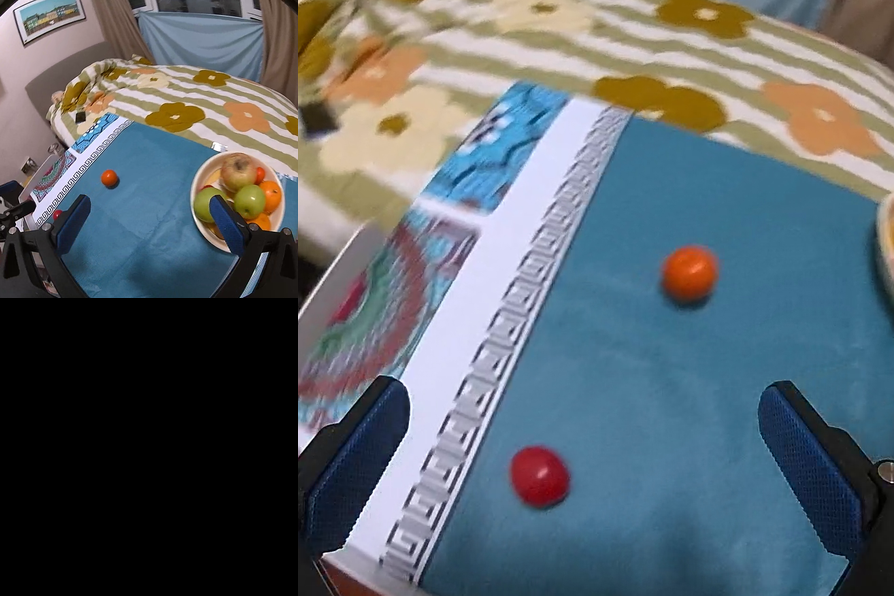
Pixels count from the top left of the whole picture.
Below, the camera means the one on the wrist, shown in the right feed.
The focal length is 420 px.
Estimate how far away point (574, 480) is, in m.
0.210
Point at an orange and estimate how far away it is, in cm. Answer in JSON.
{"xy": [689, 272], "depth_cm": 26.2}
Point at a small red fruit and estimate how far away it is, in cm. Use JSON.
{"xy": [539, 475], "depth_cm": 18.9}
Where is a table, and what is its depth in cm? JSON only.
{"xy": [657, 390], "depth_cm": 24.4}
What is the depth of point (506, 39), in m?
0.844
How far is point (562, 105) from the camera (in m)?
0.401
